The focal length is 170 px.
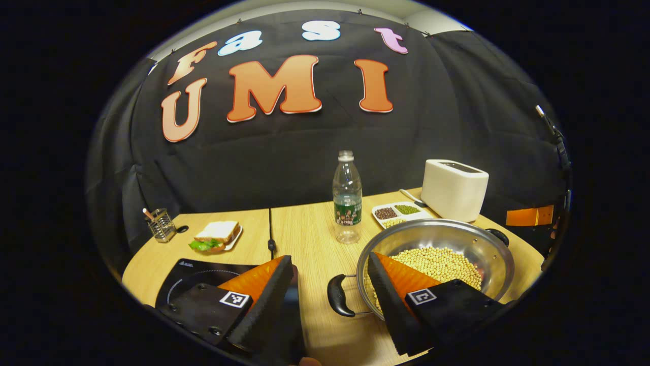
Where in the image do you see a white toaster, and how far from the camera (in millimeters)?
(453,189), 304 millimeters

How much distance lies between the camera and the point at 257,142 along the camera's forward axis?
0.53 meters

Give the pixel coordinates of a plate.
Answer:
(234,240)

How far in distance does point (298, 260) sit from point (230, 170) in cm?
46.8

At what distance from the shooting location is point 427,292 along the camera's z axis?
60mm

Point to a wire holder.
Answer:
(161,224)

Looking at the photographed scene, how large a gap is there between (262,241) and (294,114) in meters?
0.47

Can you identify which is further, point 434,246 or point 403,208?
point 403,208

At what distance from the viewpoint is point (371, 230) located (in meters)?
0.37

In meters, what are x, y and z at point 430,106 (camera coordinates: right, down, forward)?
(0.510, -0.436, 0.577)

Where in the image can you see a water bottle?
(347, 199)

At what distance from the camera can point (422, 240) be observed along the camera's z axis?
274mm

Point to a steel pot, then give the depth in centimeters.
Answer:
(459, 234), 23.1 centimeters

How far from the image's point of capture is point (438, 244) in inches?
10.13

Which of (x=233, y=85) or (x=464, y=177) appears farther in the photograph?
(x=233, y=85)

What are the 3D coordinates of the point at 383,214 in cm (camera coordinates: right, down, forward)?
(16.0, 9.1, 41.9)

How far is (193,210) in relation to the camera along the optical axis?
22.88 inches

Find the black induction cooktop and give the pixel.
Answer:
(189,275)

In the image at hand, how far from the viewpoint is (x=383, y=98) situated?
55.6cm

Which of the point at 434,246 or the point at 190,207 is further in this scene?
the point at 190,207

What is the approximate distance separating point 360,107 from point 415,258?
0.59 m

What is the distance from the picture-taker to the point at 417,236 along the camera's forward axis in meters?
0.28

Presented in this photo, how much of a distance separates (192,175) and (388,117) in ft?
2.89
